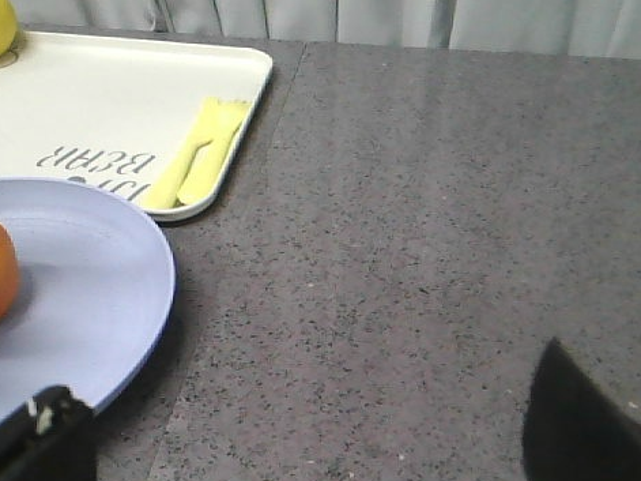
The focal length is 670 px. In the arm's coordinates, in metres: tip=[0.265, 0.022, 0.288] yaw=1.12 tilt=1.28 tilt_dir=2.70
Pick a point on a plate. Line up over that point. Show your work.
Plate: at (82, 327)
Spot straight below the gripper: below the image
Gap right in the image ≈ -0.126 m
Gap up in the image ≈ 0.197 m
Image right, in the arm's axes = (cos(yaw), sin(yaw)) = (cos(1.12), sin(1.12)) = (0.436, 0.900)
Image up, in the arm's axes = (-sin(yaw), cos(yaw)) = (-0.900, 0.436)
Move = gap right · image right + gap up · image up = -0.126 · (0.436, 0.900) + 0.197 · (-0.900, 0.436) = (-0.232, -0.028) m
Target = tip + move = (0.265, 0.022) + (-0.232, -0.028) = (0.033, -0.006) m
Length of the move = √((-0.232)² + (-0.028)²) = 0.234 m
Lined up before moving (within 0.02 m)? 0.234 ≥ 0.02, so no
